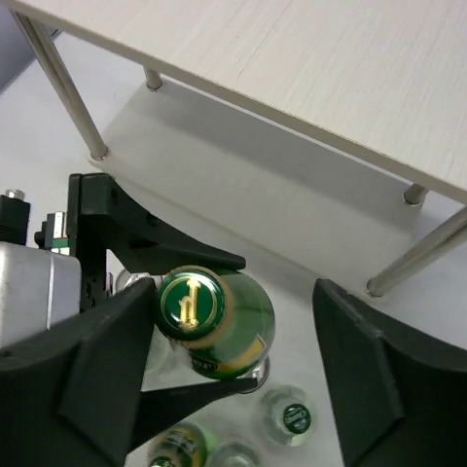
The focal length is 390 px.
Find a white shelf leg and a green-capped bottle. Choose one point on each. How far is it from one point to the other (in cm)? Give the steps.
White shelf leg: pixel (466, 223), depth ~ 30.9 cm
Green-capped bottle: pixel (218, 313), depth ~ 12.8 cm
Gap across the image ~ 19.8 cm
Depth gap = 30.9 - 12.8 = 18.1 cm
Distance = sqrt(gap across the image**2 + depth gap**2) = sqrt(19.8**2 + 18.1**2) = 26.8 cm
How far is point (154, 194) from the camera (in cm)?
59.0
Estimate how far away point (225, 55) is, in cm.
30.5
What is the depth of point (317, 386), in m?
0.536
